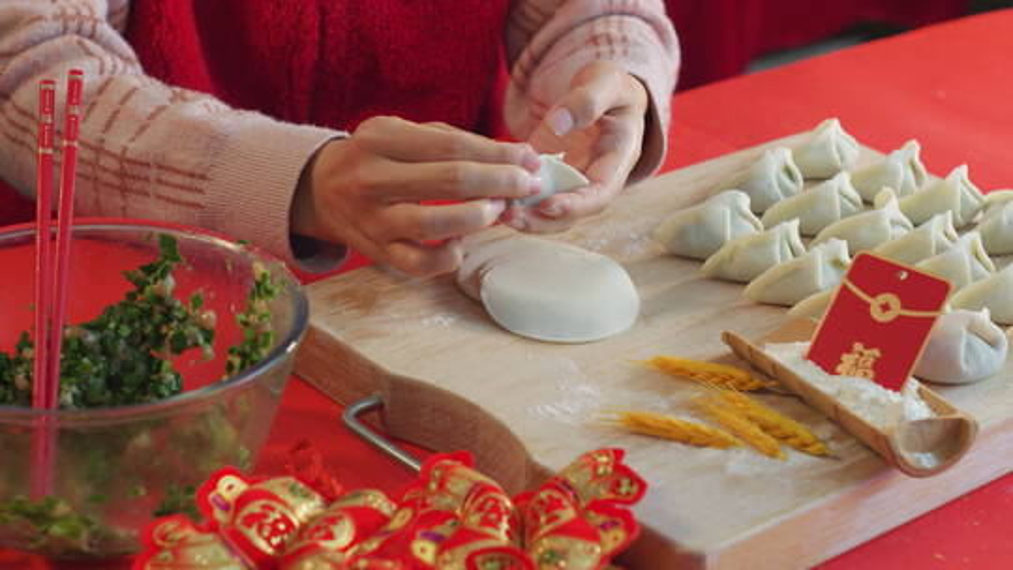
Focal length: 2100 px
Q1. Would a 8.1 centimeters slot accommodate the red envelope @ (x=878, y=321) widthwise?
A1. Yes.

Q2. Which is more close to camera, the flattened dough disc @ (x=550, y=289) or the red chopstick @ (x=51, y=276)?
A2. The red chopstick.

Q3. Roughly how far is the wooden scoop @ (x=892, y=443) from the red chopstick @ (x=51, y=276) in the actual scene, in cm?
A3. ~44.3 centimeters.

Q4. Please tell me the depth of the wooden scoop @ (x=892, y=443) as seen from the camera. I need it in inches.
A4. ~43.6 inches.

